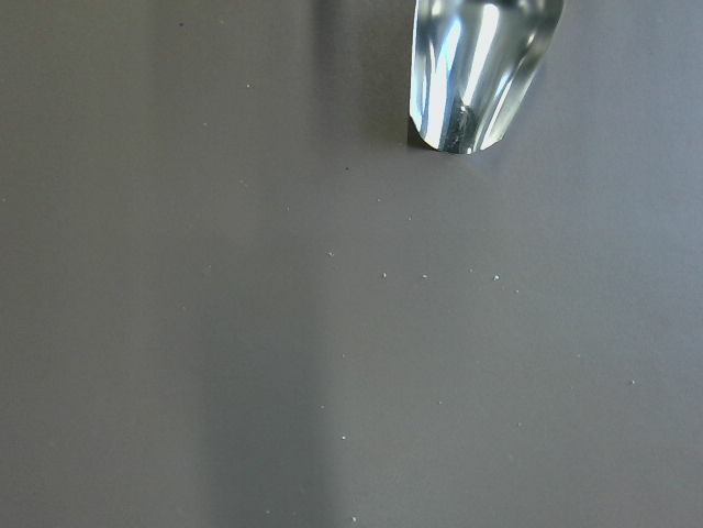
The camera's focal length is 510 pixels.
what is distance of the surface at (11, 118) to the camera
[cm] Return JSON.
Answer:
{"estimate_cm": 38.5}
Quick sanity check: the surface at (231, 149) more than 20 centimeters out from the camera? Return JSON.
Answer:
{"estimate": true}
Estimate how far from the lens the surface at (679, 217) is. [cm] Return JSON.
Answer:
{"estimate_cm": 36.8}
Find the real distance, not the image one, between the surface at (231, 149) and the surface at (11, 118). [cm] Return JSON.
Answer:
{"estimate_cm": 17.1}
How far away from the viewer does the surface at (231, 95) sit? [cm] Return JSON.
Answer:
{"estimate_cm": 38.1}
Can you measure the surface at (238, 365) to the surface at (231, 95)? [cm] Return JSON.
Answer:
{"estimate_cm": 20.1}
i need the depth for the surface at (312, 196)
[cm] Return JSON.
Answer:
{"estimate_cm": 37.6}
